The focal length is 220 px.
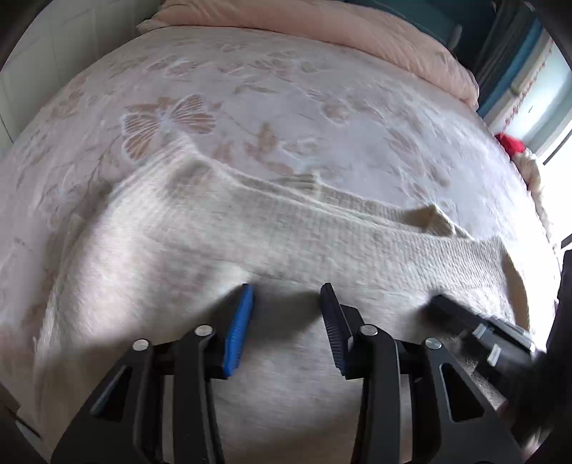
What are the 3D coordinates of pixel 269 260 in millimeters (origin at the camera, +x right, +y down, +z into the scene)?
(-9, 16, 128)

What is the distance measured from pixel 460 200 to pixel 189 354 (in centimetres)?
35.9

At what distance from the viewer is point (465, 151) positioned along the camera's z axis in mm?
367

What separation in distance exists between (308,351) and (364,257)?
7.3 centimetres

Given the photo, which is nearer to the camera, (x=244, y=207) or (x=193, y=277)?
(x=193, y=277)

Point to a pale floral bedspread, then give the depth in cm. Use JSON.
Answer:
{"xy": [271, 106], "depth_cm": 23.1}

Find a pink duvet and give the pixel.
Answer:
(321, 25)

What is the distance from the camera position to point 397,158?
0.786 ft

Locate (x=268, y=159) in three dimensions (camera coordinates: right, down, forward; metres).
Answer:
(-0.015, -0.064, 0.184)

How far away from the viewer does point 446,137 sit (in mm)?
360

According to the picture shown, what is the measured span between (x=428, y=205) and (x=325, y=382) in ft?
0.693

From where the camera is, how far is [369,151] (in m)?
0.229

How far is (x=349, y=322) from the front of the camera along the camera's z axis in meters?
0.081

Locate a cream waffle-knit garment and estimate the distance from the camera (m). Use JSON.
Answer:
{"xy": [222, 228], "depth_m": 0.132}

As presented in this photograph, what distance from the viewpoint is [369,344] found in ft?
0.215

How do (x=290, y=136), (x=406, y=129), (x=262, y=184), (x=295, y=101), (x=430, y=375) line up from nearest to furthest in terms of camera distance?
(x=430, y=375) < (x=262, y=184) < (x=290, y=136) < (x=295, y=101) < (x=406, y=129)

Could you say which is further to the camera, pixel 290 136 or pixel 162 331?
pixel 290 136

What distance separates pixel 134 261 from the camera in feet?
0.336

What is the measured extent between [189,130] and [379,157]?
20.9 centimetres

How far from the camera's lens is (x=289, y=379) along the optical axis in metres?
0.100
